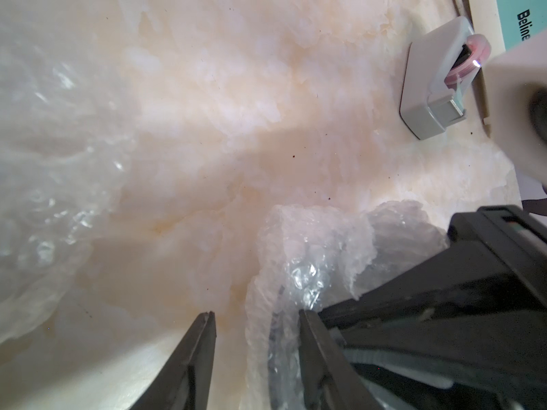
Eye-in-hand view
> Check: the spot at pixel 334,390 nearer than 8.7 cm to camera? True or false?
True
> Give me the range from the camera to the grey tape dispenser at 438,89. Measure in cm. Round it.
The grey tape dispenser at 438,89 sits about 24 cm away.
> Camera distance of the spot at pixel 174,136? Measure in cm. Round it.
Estimated at 12 cm.
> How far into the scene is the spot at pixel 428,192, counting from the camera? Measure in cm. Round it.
28 cm.
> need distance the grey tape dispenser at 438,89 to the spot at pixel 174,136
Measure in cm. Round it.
About 26 cm.
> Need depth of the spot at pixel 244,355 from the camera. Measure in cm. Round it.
Looks like 13 cm.
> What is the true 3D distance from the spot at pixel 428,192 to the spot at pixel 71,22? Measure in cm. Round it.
The distance is about 33 cm.
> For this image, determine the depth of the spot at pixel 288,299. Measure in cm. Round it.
About 10 cm from the camera.
